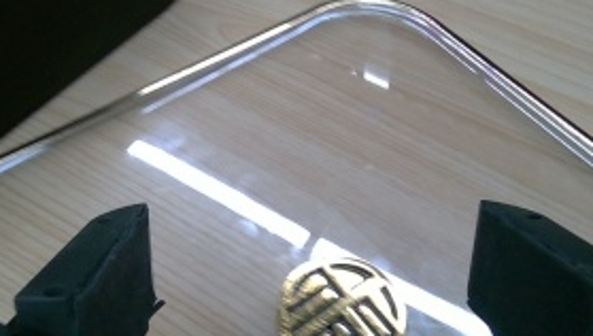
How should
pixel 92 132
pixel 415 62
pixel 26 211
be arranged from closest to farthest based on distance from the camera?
pixel 26 211 < pixel 92 132 < pixel 415 62

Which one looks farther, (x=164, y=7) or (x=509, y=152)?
(x=164, y=7)

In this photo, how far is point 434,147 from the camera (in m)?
0.185

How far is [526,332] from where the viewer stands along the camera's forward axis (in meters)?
0.081

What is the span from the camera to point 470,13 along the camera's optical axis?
233mm

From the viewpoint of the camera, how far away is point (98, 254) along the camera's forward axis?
73mm

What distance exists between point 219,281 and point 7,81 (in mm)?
111

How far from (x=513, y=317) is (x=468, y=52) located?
0.515 feet

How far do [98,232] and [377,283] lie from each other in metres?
0.073

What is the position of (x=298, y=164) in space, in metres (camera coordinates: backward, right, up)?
(-0.178, 0.001, 0.001)

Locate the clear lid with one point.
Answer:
[504, 103]

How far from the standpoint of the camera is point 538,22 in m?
0.231

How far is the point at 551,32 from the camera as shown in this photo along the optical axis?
226 mm

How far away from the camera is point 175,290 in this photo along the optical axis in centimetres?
14.7

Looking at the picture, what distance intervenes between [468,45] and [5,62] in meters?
0.192

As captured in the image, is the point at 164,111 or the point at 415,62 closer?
the point at 164,111

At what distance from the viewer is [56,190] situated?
0.545 feet

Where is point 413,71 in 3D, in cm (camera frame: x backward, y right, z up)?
(-20.9, 5.1, 4.2)
